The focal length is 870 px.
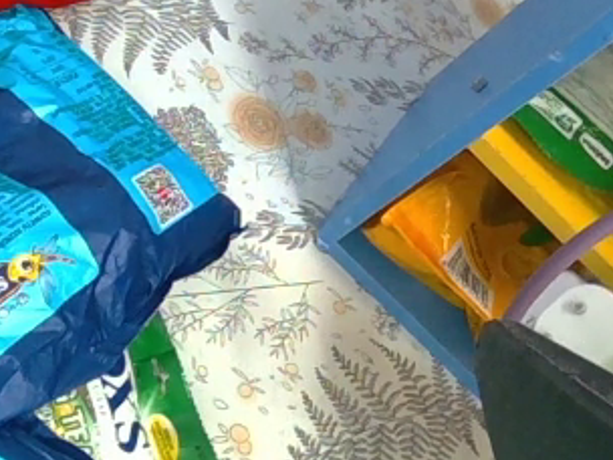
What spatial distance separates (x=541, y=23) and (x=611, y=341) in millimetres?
177

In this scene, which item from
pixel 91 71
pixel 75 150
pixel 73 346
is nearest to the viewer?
pixel 73 346

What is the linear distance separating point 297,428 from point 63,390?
152 millimetres

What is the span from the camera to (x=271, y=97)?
0.567m

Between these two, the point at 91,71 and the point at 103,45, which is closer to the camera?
the point at 91,71

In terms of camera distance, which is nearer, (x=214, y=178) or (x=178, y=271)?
(x=178, y=271)

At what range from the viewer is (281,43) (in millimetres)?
593

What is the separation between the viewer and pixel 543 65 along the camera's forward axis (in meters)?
0.392

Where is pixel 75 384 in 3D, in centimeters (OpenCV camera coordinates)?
(-10.0, 6.7, 37.0)

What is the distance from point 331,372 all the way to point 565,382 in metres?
0.391

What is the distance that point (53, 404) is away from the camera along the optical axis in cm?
37.7

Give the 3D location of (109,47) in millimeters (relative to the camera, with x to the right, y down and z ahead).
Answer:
(-119, -110, 512)

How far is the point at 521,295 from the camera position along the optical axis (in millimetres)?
403

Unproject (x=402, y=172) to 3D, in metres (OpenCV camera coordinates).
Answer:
(0.050, -0.031, 0.470)

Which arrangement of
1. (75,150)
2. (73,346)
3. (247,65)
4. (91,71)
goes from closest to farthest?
(73,346) → (75,150) → (91,71) → (247,65)

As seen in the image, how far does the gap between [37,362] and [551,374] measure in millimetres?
279

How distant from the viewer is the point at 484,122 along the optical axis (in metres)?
0.425

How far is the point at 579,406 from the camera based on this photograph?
0.357 feet

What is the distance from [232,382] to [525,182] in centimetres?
18.3

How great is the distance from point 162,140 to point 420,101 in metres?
0.220

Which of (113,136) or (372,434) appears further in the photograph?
(372,434)

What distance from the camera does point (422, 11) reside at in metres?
0.698

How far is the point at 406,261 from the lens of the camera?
513 millimetres
